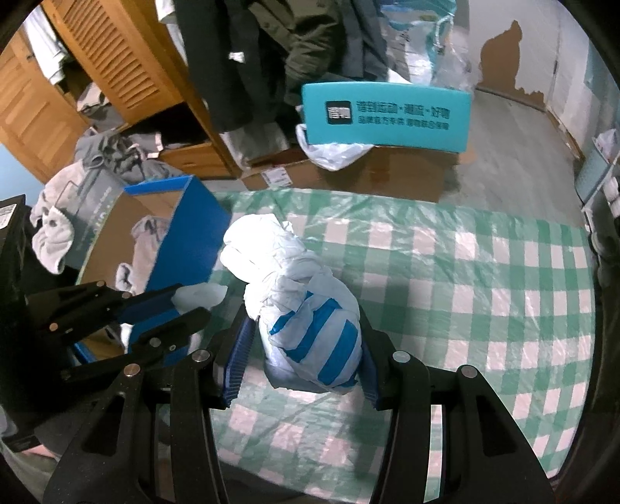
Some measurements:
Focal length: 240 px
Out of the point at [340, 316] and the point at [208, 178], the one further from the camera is the point at [208, 178].
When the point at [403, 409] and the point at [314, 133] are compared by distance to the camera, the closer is the point at [403, 409].
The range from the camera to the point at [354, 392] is 23.6 cm.
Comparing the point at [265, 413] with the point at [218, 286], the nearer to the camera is the point at [218, 286].
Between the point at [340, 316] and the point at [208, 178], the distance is 108.0 cm.
